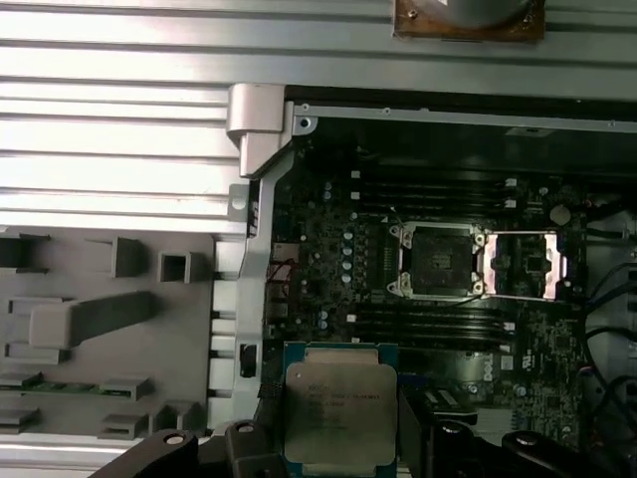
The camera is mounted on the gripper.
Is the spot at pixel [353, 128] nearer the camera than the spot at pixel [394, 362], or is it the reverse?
spot at pixel [394, 362]
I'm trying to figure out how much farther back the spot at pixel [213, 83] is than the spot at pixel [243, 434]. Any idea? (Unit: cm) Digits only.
31.1
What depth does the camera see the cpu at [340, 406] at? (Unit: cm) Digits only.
14.9
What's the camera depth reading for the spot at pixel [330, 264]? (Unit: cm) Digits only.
38.3
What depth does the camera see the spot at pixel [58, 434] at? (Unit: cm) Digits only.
39.7
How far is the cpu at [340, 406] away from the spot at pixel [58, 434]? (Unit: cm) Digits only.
39.2
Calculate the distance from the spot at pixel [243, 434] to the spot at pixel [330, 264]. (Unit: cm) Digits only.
28.1
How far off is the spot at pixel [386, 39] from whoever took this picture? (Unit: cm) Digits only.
41.8
